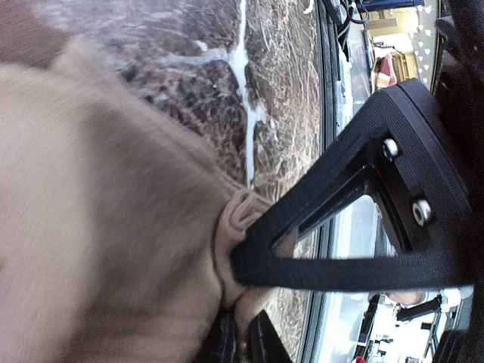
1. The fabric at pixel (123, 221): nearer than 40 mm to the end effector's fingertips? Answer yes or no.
No
